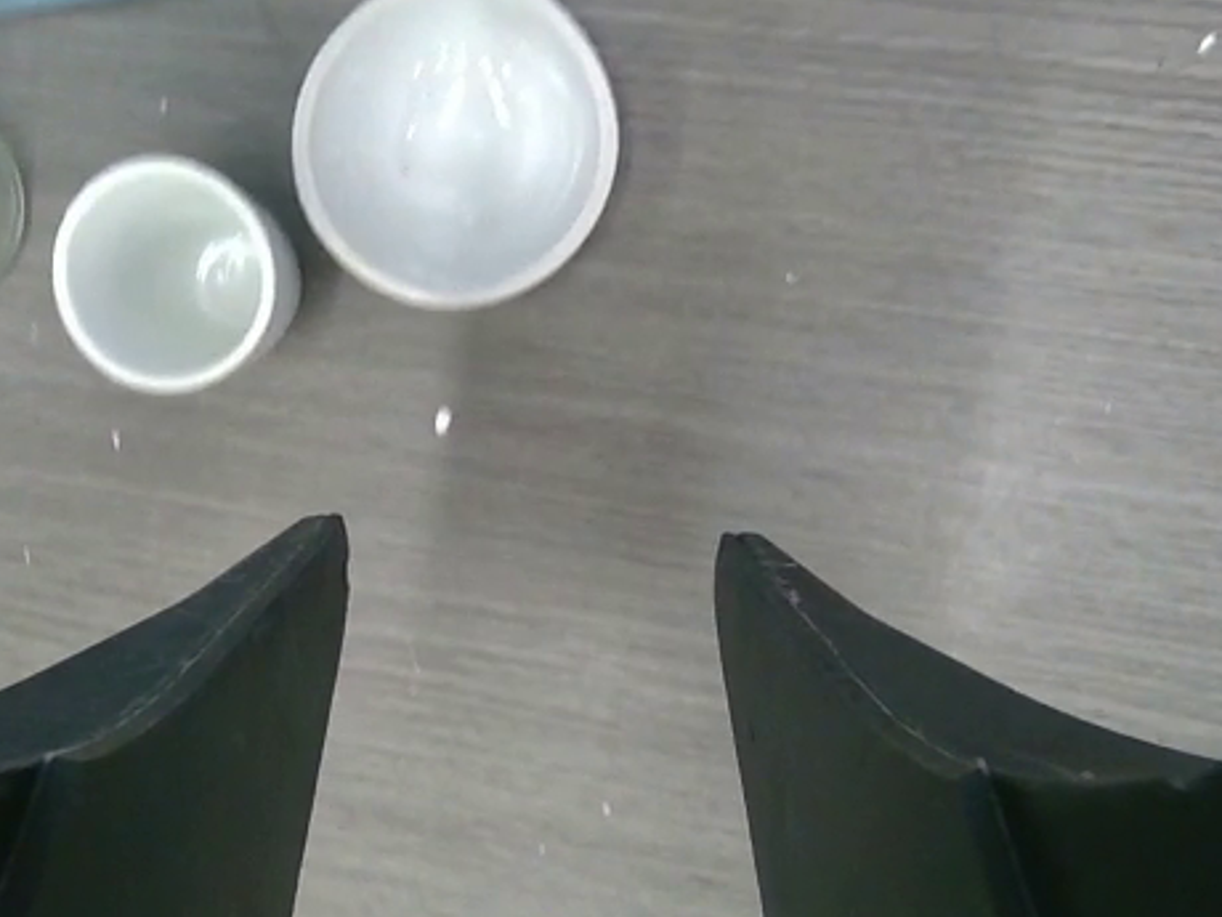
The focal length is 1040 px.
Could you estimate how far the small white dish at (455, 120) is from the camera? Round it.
8 inches
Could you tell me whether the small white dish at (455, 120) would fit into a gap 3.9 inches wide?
yes
